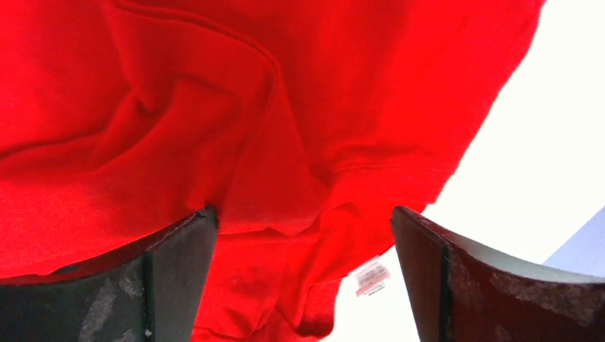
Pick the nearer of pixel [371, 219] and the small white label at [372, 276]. pixel [371, 219]
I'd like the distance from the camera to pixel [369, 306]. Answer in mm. 276
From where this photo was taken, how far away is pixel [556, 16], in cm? 17.1
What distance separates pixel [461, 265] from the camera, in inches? 3.2
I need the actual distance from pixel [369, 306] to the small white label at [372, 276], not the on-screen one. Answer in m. 0.054
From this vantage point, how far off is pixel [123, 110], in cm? 12.9
